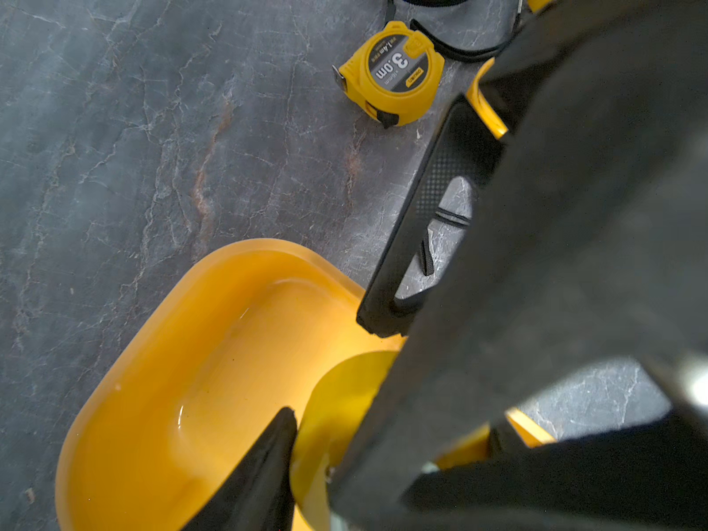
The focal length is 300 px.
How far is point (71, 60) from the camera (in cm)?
21.5
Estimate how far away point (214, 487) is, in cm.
19.0
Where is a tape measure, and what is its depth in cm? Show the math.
Location: (390, 76)
Edges: (359, 106), (433, 46)
Apparent size = sqrt((433 - 359)^2 + (106 - 46)^2) = 95 px
True size ≈ 6.2 cm
Depth = focal length * true size / apparent size = 300 * 6.2 / 95 = 19.6 cm
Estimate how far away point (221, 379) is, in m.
0.198
